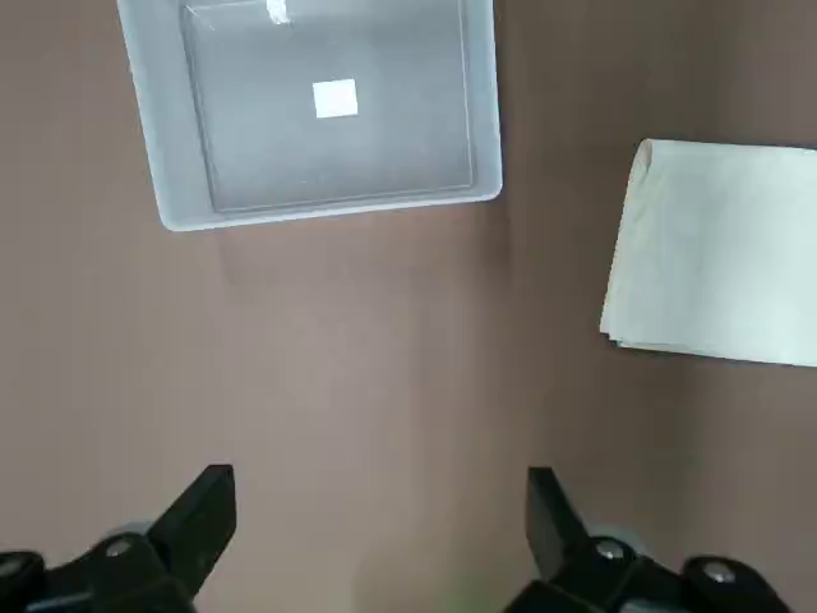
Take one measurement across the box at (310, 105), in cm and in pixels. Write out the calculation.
Actual size ≈ 33.1 cm
Edge pixels: (141, 115), (497, 96)
Size in pixels = sqrt((497 - 141)^2 + (115 - 96)^2) = 357 px
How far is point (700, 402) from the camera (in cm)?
60.2
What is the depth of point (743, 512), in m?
0.629
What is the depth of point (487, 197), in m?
0.467
